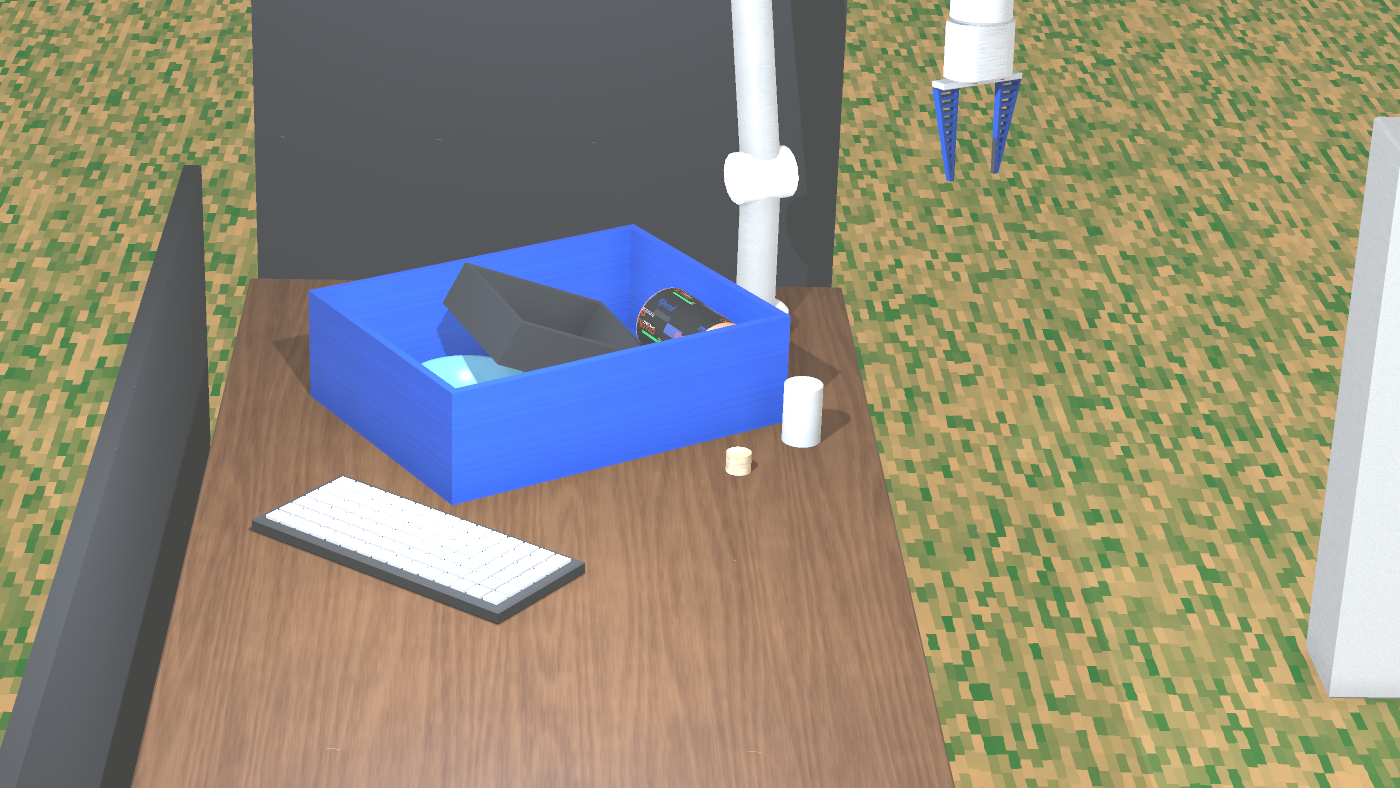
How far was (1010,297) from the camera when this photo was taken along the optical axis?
5528mm

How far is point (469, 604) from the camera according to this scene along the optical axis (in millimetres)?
2832

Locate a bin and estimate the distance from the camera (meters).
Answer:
[520, 300], 3.273 meters

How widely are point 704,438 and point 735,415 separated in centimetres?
4.2

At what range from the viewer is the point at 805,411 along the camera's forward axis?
10.413 ft

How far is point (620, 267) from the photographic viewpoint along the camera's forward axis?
134.89 inches

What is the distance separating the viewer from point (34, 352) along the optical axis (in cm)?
515.7

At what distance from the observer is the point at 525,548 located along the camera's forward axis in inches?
115.14

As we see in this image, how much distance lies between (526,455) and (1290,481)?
2106 millimetres

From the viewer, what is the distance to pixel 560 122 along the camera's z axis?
146.47 inches

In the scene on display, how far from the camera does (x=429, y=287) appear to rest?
329.2cm

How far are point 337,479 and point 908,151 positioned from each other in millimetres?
3316

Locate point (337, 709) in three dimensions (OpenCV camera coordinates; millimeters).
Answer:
(-312, 271, 2672)

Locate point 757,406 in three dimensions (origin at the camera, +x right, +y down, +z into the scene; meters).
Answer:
(0.060, 0.013, 3.220)

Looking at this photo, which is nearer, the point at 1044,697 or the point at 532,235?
the point at 532,235

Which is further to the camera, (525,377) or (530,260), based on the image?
(530,260)

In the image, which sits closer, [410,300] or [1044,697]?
[410,300]

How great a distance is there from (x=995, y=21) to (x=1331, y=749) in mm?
1555
